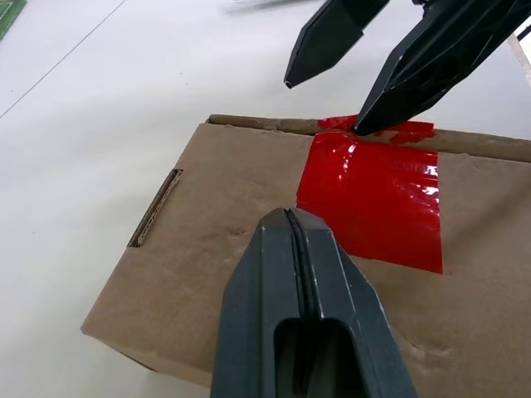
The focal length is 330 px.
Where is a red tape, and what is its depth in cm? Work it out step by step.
Position in the image: (377, 199)
Opposite edges: (300, 184), (439, 213)
Apparent span = √((439 - 300)² + (213 - 184)²) = 142 px
Physical span ≈ 4.7 cm
Distance from the camera = focal length · physical span / apparent span = 330 · 4.7 / 142 = 10.9 cm
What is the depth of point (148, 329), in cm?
9.1
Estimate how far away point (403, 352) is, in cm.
8.3
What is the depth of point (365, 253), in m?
0.100
